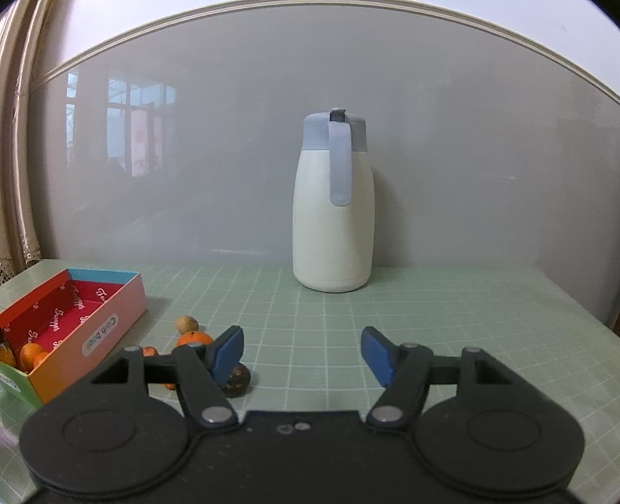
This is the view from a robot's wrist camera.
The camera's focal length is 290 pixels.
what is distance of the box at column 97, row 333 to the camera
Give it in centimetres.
26.3
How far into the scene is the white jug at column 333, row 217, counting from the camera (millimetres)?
405
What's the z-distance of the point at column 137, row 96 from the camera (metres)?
0.478
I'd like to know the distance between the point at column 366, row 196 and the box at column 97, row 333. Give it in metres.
0.403
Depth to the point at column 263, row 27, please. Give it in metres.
0.420
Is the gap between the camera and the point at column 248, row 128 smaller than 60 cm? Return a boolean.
true
